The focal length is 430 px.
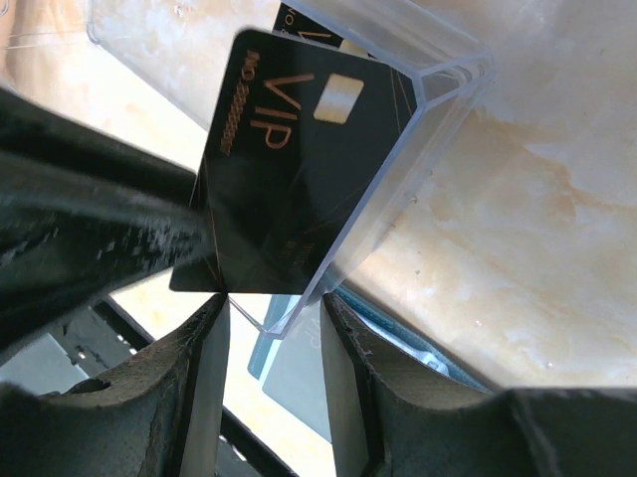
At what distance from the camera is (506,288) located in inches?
6.20

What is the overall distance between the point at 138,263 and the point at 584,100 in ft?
0.413

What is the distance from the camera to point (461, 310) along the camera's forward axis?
171 mm

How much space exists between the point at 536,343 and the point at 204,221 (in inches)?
4.94

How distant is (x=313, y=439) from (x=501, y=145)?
0.679 ft

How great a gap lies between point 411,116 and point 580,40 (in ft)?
0.161

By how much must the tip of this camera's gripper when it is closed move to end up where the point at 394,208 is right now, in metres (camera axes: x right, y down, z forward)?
(0.044, -0.033, 0.021)

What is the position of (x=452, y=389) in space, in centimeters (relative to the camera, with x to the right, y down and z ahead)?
(2.2, 2.5, 7.3)

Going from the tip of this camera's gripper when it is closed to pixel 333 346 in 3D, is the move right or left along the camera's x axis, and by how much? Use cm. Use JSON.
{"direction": "right", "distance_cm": 1.9}

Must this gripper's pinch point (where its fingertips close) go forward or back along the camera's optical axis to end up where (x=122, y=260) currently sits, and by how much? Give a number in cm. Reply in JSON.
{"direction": "back", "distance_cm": 5.2}

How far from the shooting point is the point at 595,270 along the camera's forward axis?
0.457ft

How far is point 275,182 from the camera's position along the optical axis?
12.7 centimetres

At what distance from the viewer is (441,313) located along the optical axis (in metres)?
0.176

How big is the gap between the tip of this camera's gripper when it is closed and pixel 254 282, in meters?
0.010

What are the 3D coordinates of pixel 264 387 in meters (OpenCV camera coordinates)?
(-0.032, 0.085, 0.244)

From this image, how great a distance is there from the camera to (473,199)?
0.151 metres

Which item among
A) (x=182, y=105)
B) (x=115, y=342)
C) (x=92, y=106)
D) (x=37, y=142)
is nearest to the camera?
(x=37, y=142)

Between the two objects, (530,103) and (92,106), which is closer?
(530,103)

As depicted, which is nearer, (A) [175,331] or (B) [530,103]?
(A) [175,331]

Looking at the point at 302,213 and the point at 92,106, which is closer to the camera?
the point at 302,213

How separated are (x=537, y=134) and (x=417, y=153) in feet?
0.124

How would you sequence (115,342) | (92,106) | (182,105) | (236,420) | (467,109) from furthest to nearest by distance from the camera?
(115,342) > (236,420) > (92,106) > (182,105) > (467,109)

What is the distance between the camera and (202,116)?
0.674 feet

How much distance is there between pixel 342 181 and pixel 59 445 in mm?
101

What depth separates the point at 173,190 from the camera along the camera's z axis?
4.28 inches

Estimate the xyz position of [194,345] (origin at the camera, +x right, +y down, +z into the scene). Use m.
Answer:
(-0.027, 0.024, 0.093)

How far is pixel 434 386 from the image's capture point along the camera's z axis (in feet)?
0.244
